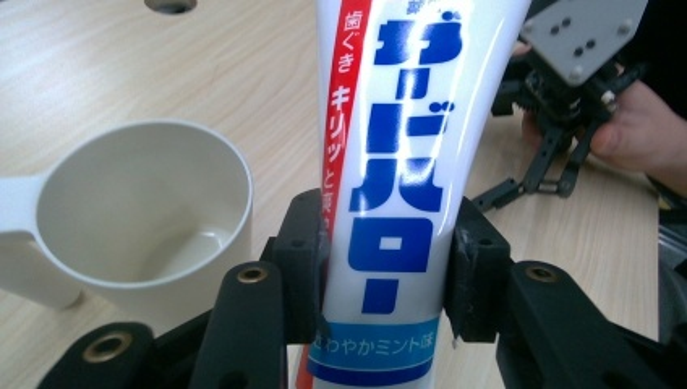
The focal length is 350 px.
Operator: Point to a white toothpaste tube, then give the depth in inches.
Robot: 405,162, 3.1 inches
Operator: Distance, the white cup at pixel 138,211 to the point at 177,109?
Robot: About 5.1 inches apart.
